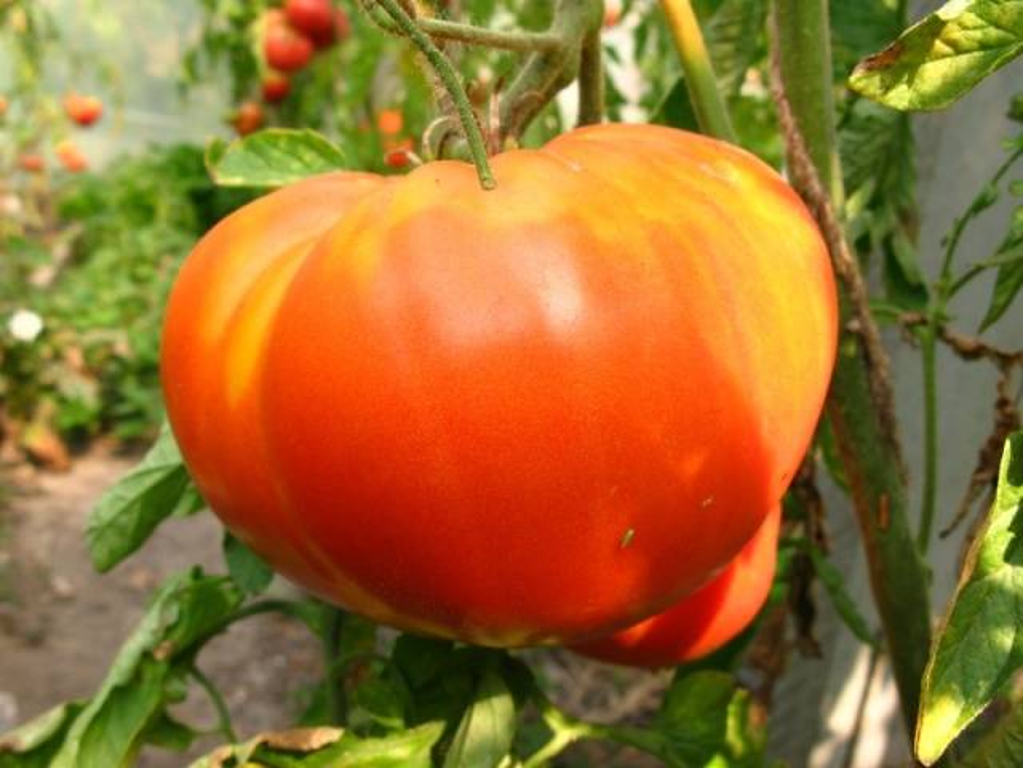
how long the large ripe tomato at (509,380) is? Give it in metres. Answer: around 0.107 m
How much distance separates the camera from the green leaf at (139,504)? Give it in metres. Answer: around 0.421 m
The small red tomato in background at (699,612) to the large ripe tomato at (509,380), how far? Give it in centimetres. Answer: around 9.9 cm
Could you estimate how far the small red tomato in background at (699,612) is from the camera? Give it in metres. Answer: around 0.383 m
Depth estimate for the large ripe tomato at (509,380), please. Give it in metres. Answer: around 0.303 m
